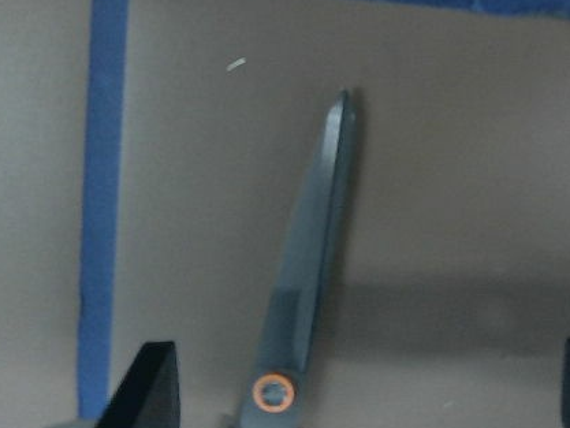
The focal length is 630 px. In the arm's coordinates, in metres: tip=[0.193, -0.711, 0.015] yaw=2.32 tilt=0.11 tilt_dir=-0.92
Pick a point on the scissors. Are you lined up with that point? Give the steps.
Scissors: at (310, 244)
Where the gripper would land: (367, 383)
Error right in the picture ≈ -0.016 m
Error up in the picture ≈ 0.039 m
Picture right, in the arm's axes = (cos(yaw), sin(yaw)) = (cos(2.32), sin(2.32)) = (-0.681, 0.732)
Picture up, in the arm's axes = (-sin(yaw), cos(yaw)) = (-0.732, -0.681)
Move = error right · picture right + error up · picture up = -0.016 · (-0.681, 0.732) + 0.039 · (-0.732, -0.681) = (-0.018, -0.038) m
New position = tip + move = (0.193, -0.711) + (-0.018, -0.038) = (0.175, -0.749) m
Length of the move = √((-0.018)² + (-0.038)²) = 0.042 m
Lined up (within 0.02 m)? 0.042 ≥ 0.02, so no
